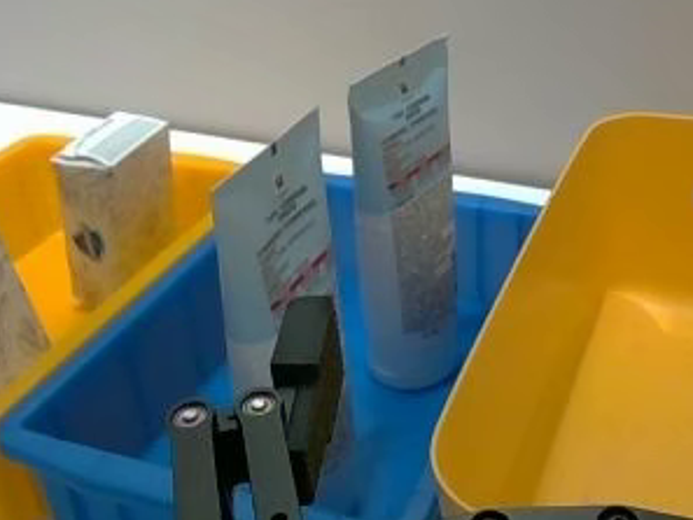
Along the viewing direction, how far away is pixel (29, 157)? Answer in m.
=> Pixel (29, 157) sits about 0.585 m away.
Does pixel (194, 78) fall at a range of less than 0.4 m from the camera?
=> No
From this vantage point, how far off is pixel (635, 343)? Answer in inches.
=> 19.4 in from the camera.
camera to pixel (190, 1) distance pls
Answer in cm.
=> The depth is 70.4 cm.
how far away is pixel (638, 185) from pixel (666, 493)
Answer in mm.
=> They're about 173 mm apart.
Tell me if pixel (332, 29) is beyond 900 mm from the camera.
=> No
